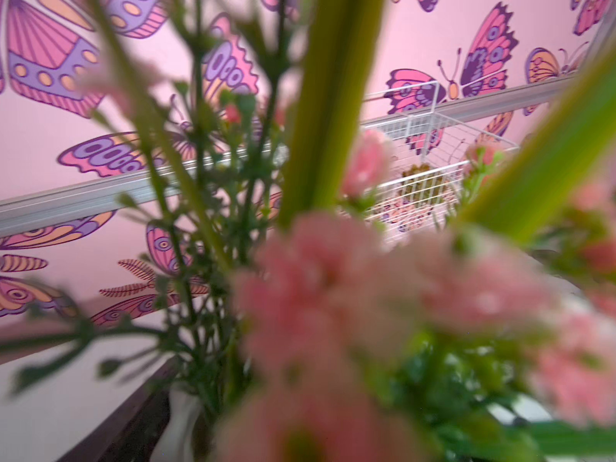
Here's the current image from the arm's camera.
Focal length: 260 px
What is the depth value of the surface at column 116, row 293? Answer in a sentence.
The surface at column 116, row 293 is at a depth of 41.8 cm.
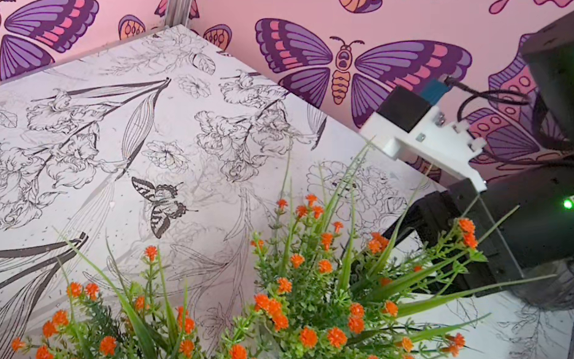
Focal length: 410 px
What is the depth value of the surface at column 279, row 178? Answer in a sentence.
The surface at column 279, row 178 is at a depth of 58.0 cm.
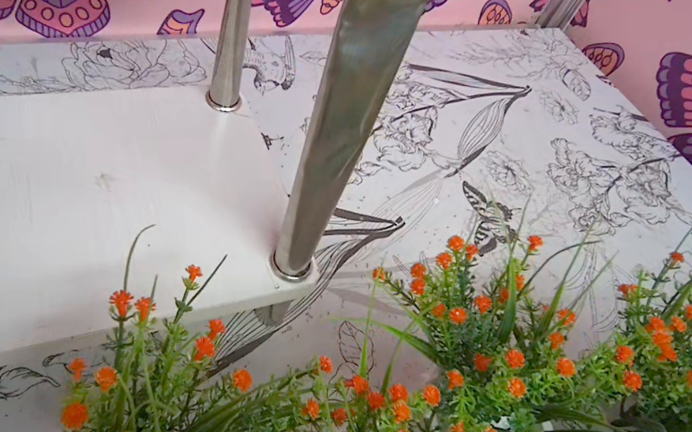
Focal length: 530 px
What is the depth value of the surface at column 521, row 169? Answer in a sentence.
The surface at column 521, row 169 is at a depth of 63.1 cm.
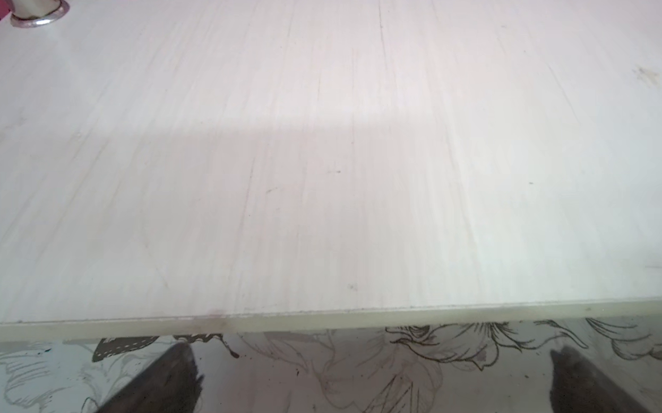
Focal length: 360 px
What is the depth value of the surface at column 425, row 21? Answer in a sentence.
The surface at column 425, row 21 is at a depth of 20.7 cm.
